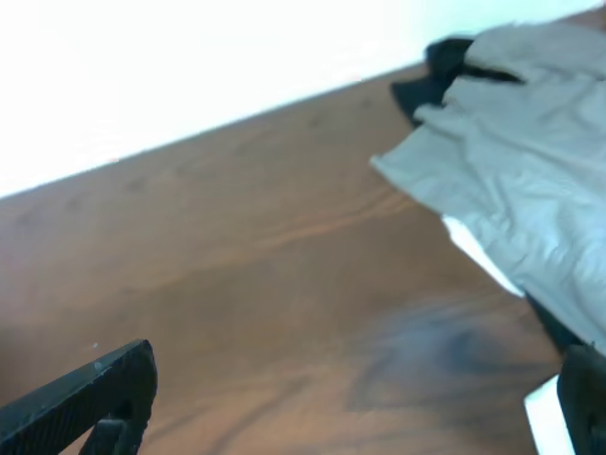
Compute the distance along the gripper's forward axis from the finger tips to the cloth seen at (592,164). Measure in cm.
33.0 cm
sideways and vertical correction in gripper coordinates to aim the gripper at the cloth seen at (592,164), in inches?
Right: 9.3 in and down: 1.7 in
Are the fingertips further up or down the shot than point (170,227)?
Down
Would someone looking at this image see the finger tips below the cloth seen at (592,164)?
Yes
